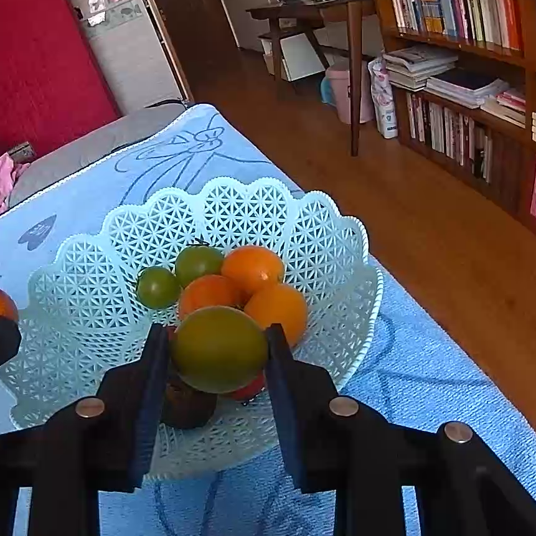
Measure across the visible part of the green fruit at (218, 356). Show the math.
Real span: about 2.8 cm
Opposite edges: (218, 306), (218, 394)
Span in pixels = 394 - 306 = 88 px
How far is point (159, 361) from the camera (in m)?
0.101
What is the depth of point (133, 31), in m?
2.955
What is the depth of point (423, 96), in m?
1.373
